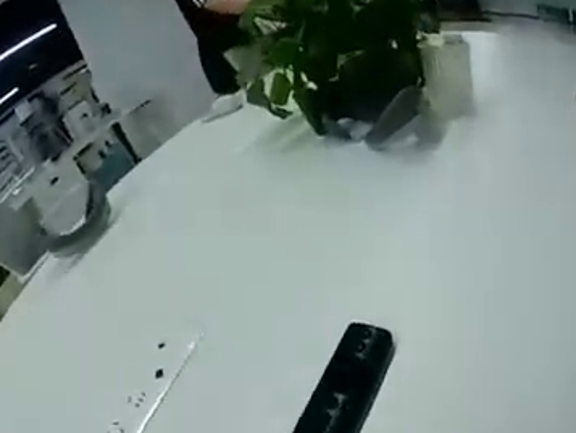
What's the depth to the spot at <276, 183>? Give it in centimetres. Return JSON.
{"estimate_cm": 48.4}
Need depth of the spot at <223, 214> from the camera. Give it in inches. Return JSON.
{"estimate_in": 18.4}
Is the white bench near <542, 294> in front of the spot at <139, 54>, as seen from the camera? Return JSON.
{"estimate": true}
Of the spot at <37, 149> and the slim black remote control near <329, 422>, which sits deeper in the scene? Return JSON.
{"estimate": "spot at <37, 149>"}
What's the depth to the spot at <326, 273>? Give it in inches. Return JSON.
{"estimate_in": 12.4}
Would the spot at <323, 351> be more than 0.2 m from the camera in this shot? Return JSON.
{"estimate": true}
